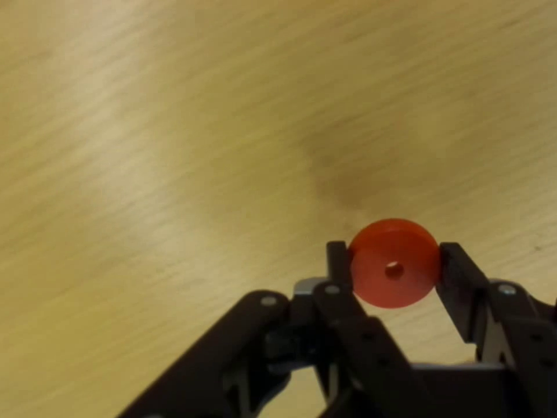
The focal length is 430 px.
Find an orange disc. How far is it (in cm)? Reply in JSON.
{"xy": [394, 252], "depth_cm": 15.9}
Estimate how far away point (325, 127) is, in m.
0.179
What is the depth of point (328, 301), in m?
0.120
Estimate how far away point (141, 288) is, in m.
0.202
